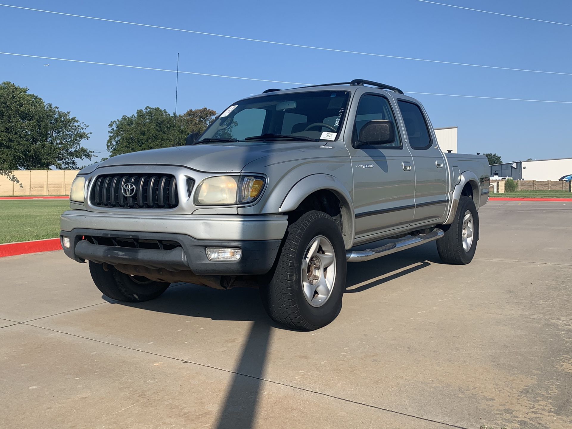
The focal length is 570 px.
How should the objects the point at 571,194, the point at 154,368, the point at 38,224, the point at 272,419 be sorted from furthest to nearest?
the point at 571,194 > the point at 38,224 > the point at 154,368 > the point at 272,419

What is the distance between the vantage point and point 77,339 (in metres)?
4.33

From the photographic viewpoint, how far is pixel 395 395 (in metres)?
3.17

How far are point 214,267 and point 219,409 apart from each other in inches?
44.0

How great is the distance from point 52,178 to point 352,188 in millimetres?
51196

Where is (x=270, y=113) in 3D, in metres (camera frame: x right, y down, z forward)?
(-0.16, -1.05, 5.86)

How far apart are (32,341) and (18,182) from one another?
51804mm

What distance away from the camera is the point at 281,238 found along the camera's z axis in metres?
4.07

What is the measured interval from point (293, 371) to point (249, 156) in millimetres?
1551

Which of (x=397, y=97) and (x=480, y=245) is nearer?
(x=397, y=97)

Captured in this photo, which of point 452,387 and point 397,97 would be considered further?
point 397,97

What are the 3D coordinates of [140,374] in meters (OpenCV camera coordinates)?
(-0.91, 1.01, 3.55)

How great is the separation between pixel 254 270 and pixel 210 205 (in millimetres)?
555

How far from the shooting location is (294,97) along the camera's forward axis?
5.77 meters

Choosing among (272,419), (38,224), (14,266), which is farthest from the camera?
(38,224)

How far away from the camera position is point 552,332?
172 inches

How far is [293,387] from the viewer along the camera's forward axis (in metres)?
3.32

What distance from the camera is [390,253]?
17.7 ft

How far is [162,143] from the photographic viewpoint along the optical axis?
6291 cm

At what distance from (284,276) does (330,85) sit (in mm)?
2588

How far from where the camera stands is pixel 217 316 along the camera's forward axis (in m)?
4.98

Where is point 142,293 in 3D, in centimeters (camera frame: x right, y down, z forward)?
(-139, 76, 546)

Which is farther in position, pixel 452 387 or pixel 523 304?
pixel 523 304
